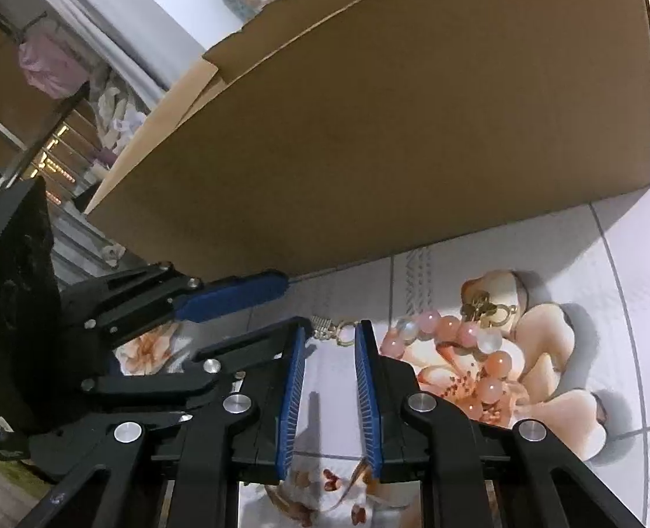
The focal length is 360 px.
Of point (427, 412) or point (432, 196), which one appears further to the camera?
point (432, 196)

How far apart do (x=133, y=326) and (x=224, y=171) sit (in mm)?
99

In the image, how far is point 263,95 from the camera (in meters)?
0.102

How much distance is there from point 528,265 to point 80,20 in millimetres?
2136

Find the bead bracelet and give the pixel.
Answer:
[460, 360]

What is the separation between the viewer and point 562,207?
0.126 m

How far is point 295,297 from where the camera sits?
205mm

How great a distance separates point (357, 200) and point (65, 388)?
0.155 m

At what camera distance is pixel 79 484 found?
0.049 meters

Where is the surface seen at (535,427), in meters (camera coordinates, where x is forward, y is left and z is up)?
(0.065, -0.047, -0.038)

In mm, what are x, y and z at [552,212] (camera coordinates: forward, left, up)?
(130, -97, 21)

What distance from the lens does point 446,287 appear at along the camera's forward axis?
14.9cm

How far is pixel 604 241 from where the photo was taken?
0.360 feet

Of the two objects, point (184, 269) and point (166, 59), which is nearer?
point (184, 269)

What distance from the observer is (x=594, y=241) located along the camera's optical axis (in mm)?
113

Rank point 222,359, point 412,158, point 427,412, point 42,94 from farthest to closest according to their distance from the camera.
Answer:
point 42,94, point 222,359, point 412,158, point 427,412

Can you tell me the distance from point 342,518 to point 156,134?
0.940ft

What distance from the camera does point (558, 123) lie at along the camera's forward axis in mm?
92
